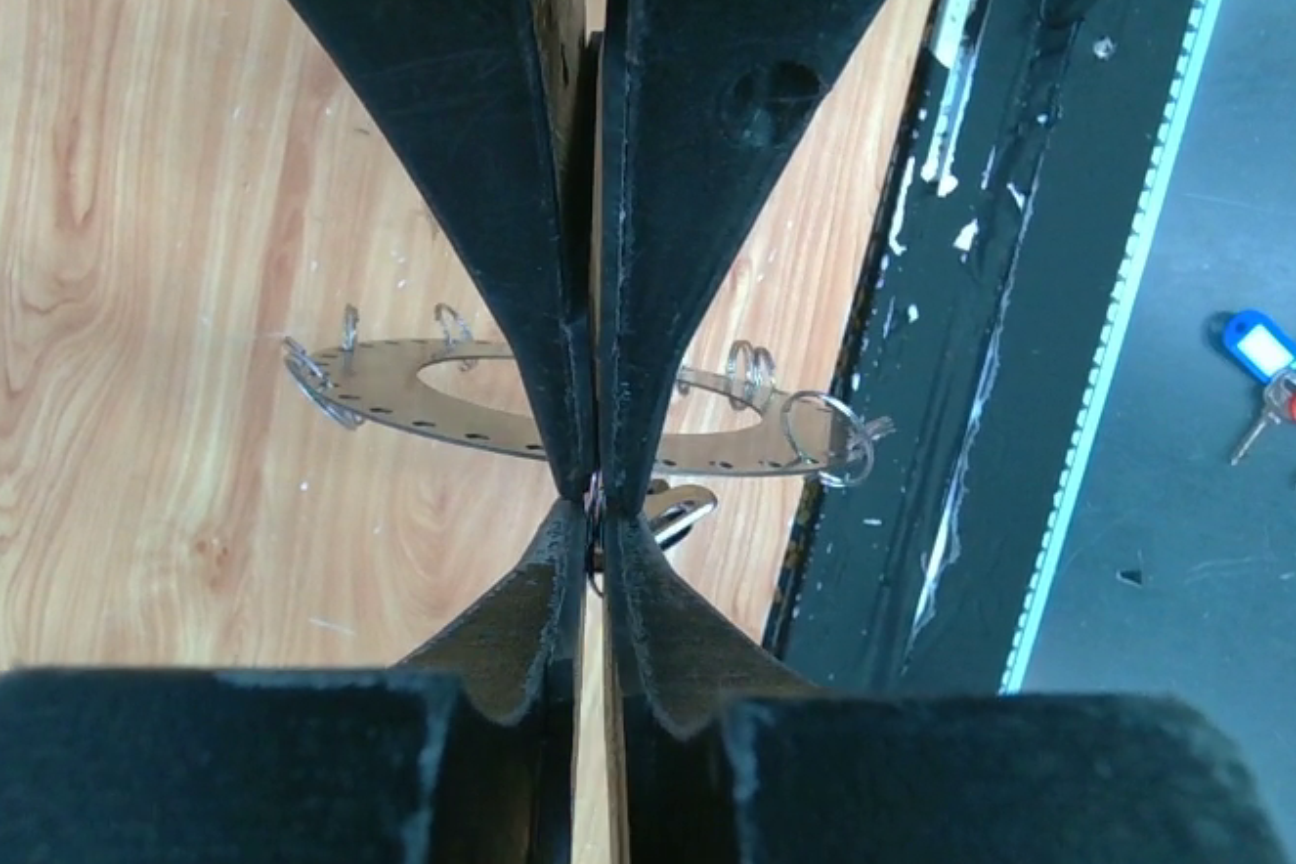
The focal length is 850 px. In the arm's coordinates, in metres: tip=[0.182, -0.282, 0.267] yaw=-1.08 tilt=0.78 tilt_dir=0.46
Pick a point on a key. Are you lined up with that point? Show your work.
Key: at (1259, 345)
Where the gripper would land if lowered straight down: (580, 388)
Offset right in the picture ≈ 0.338 m
Offset up in the picture ≈ 0.026 m
Picture right, in the arm's axes = (cos(yaw), sin(yaw)) = (cos(-1.08), sin(-1.08)) = (0.471, -0.882)
Picture up, in the arm's axes = (-sin(yaw), cos(yaw)) = (0.882, 0.471)
Move = offset right × picture right + offset up × picture up = 0.338 × (0.471, -0.882) + 0.026 × (0.882, 0.471) = (0.182, -0.286) m
New position = tip + move = (0.182, -0.282) + (0.182, -0.286) = (0.364, -0.568) m
Length of the move = √(0.182² + (-0.286)²) = 0.339 m
Lined up (within 0.02 m)? 0.339 ≥ 0.02, so no
